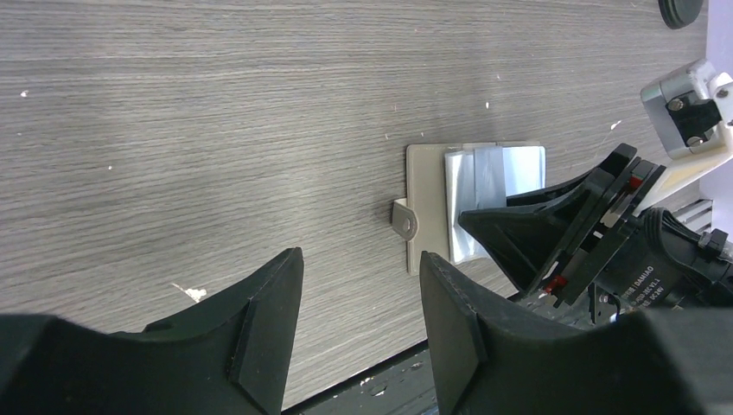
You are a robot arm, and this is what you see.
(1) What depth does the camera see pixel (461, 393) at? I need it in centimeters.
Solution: 8.4 centimeters.
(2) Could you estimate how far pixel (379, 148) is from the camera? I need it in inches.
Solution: 10.9 inches.
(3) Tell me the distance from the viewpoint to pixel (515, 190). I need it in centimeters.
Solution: 34.3 centimeters.
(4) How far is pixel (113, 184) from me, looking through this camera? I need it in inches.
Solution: 7.6 inches.
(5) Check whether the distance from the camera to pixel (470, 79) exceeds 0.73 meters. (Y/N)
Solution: N.
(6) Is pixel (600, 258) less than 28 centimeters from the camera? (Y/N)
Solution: Y.
